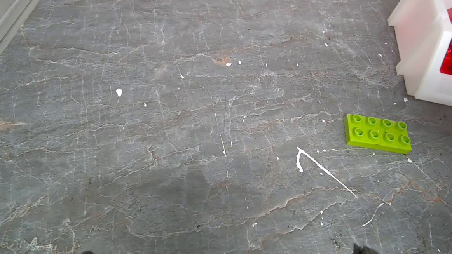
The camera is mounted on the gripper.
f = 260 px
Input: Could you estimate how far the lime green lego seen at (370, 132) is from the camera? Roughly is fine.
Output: approximately 27 centimetres
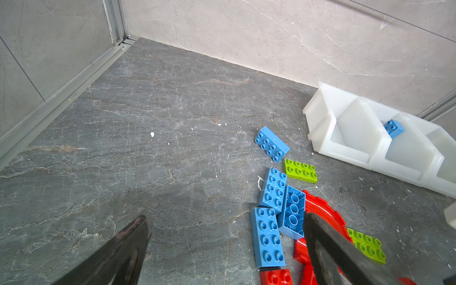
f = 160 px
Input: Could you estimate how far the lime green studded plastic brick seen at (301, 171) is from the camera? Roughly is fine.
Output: approximately 30 centimetres
